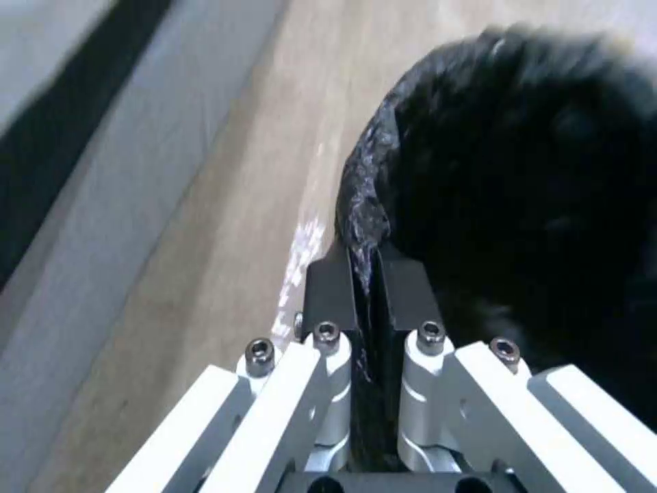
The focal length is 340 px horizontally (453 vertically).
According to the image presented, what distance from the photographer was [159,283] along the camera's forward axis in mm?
424

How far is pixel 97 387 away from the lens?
14.46 inches

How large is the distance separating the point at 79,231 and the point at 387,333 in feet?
1.049

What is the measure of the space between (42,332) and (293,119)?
0.397 meters

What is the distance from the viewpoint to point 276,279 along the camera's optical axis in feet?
1.432

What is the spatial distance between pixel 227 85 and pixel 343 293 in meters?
0.493

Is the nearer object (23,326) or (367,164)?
(367,164)

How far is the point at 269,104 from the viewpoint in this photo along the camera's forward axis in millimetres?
575

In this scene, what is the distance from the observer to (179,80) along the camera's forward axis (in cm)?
39.0

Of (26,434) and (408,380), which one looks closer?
(408,380)

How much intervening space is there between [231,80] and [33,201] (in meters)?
0.350

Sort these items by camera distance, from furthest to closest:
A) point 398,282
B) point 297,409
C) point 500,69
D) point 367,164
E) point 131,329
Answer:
point 131,329
point 500,69
point 367,164
point 398,282
point 297,409

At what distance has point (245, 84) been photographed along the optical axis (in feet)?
1.937

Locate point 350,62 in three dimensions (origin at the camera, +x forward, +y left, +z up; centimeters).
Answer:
(63.4, -3.7, 26.5)

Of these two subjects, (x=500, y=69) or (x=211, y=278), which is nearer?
(x=500, y=69)

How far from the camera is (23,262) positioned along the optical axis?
9.83 inches

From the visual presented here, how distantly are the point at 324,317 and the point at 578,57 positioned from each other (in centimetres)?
16.4

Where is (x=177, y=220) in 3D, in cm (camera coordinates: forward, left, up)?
(46.4, 21.2, 3.1)

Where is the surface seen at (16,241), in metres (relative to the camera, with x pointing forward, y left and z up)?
(0.231, 0.219, 0.004)

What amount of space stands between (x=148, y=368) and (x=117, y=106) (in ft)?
0.702

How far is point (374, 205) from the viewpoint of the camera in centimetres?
12.4

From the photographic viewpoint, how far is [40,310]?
28.0cm

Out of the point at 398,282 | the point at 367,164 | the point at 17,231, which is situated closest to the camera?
the point at 398,282
